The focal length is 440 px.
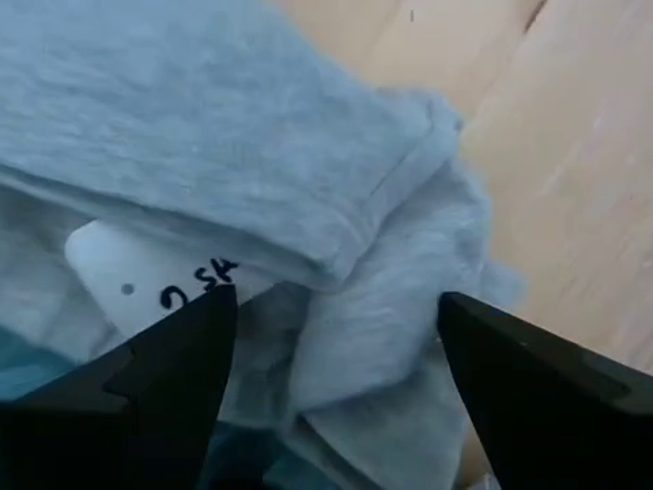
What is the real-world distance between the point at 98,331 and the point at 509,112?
156 millimetres

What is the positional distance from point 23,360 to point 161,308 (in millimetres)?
44

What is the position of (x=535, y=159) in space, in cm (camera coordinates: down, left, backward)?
(-3.2, -7.9, -17.3)

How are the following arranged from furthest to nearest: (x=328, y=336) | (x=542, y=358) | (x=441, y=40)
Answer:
(x=441, y=40)
(x=328, y=336)
(x=542, y=358)

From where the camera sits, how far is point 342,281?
9.1cm

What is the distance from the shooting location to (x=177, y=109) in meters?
0.093

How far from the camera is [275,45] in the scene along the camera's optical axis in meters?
0.094

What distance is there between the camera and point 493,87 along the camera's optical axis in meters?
0.167

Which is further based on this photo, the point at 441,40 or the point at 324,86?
the point at 441,40

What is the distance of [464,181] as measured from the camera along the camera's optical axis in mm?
98

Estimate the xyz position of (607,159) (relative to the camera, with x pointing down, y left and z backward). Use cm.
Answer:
(-3.3, -10.9, -17.9)

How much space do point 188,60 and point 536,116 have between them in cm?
13.3

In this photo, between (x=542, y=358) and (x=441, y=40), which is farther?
(x=441, y=40)

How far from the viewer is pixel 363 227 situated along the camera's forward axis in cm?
8.9

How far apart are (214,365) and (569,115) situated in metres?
0.161

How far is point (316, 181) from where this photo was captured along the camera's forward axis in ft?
0.284

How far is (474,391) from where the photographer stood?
95 millimetres

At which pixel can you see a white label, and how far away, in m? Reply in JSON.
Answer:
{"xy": [154, 285], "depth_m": 0.100}

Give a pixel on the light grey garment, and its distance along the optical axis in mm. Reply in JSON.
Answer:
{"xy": [200, 123], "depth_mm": 91}
